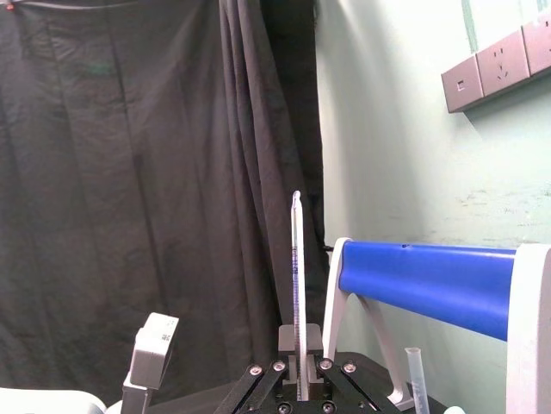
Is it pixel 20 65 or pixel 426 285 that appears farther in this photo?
pixel 20 65

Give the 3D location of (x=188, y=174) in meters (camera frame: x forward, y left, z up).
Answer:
(1.149, 0.307, 0.128)

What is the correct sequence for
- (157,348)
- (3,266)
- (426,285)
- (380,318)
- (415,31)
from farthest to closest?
1. (3,266)
2. (415,31)
3. (380,318)
4. (426,285)
5. (157,348)

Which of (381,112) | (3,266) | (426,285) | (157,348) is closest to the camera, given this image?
(157,348)

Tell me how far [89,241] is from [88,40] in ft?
2.189

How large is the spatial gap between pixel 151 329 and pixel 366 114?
3.122ft

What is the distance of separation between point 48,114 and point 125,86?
0.261m

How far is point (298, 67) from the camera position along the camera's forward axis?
1177 millimetres

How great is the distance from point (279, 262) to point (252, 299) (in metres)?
0.176

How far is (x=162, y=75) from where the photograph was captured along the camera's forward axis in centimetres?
113.7

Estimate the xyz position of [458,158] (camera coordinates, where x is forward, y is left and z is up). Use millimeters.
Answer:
(749, -399, 121)

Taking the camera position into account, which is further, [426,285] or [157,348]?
[426,285]

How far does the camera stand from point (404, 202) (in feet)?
3.082

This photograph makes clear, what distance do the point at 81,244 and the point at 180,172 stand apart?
0.399m

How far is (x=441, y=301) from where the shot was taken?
0.317 m

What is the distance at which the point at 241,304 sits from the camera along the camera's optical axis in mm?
1109

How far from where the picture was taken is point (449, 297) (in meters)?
0.309

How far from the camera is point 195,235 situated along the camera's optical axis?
45.08 inches

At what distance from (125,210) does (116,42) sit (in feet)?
1.846

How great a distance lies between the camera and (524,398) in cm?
23.2

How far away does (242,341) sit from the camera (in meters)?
1.112

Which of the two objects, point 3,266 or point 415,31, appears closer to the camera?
point 415,31

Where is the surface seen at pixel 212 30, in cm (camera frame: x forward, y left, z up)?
(117.6, 23.3, 63.5)
